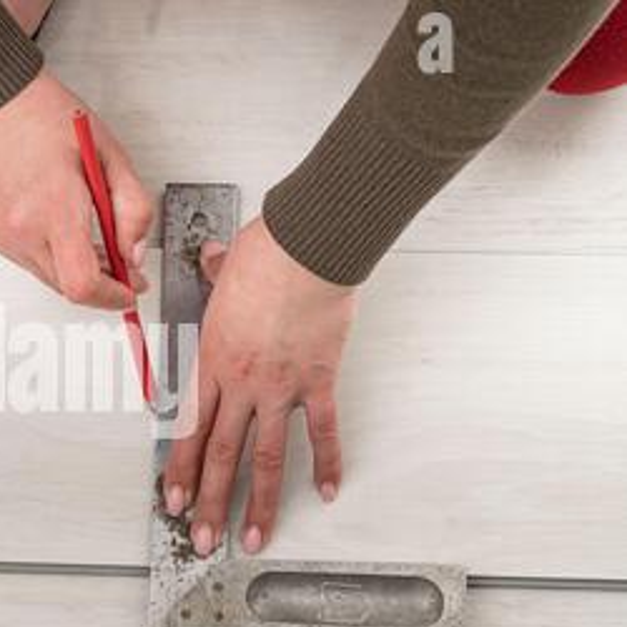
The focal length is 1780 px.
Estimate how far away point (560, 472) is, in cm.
102.9
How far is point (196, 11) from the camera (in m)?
1.090
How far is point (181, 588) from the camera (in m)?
1.010
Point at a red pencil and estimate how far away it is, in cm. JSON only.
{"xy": [114, 247], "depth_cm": 96.2}
